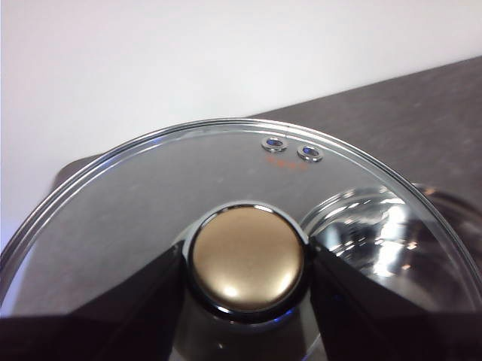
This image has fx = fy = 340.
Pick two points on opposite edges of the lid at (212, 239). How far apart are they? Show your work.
Actual size: about 22.2 cm
Opposite edges: (12, 239), (459, 239)
Size in pixels = 459 - 12 = 447 px
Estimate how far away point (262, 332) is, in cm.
11.2
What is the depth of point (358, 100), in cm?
84.9
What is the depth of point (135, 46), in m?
0.68
